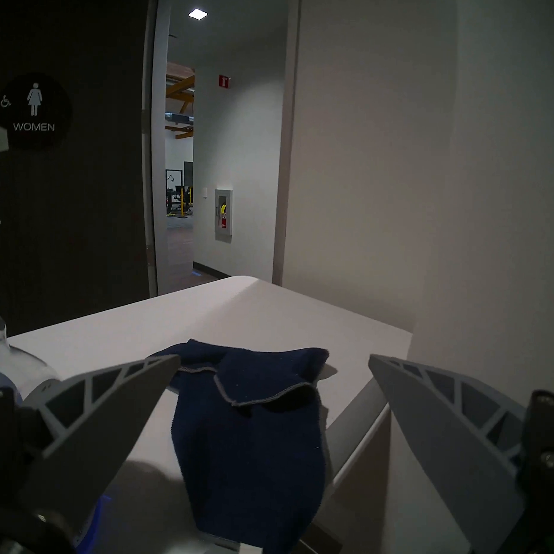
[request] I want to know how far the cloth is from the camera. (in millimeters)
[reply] 258 mm
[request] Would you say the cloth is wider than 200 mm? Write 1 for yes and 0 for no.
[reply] 0
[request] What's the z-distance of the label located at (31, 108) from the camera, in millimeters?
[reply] 855 mm
